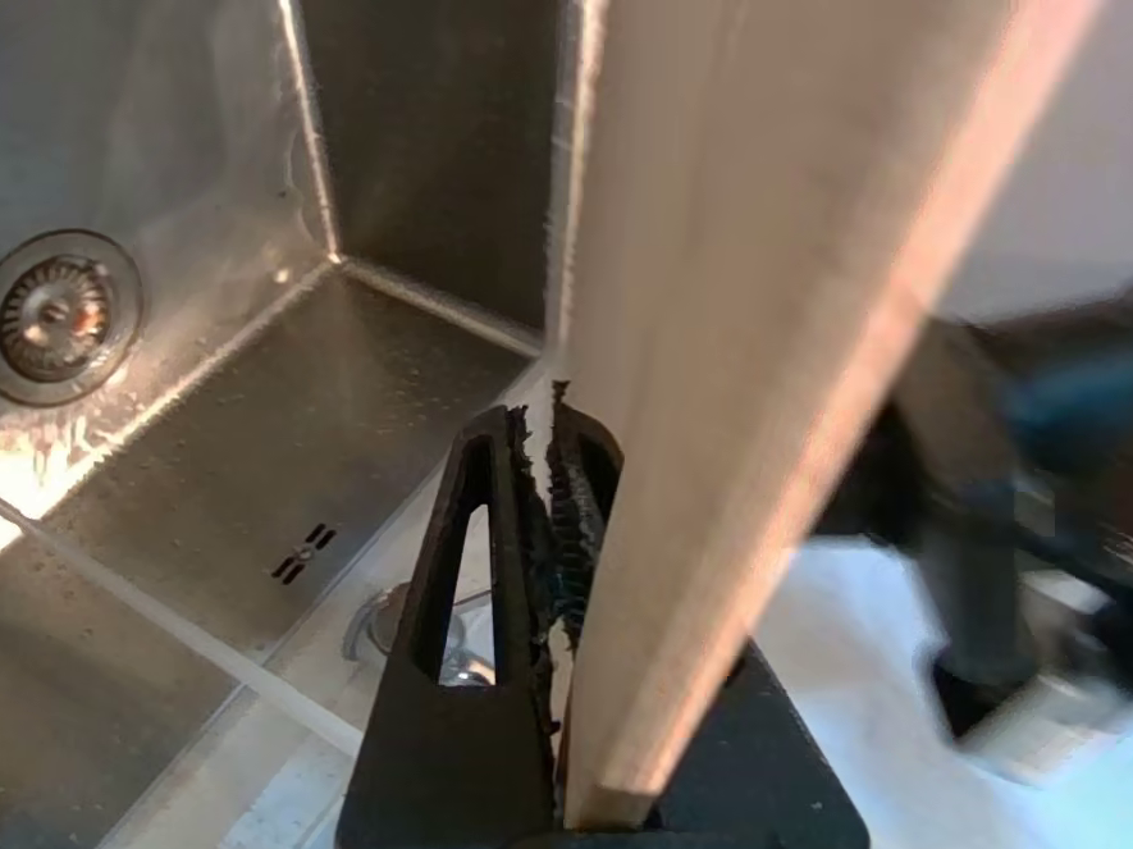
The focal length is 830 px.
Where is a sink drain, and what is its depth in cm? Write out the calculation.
Position in the image: (59, 302)
Endpoints: (15, 399), (97, 234)
Apparent span = sqrt((97 - 15)**2 + (399 - 234)**2) = 184 px
Actual span ~ 11.4 cm
Depth = focal length * actual span / apparent span = 830 * 11.4 / 184 = 51.4 cm
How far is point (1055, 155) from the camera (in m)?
0.523
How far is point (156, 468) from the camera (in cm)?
58.2
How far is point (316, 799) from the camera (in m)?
0.542
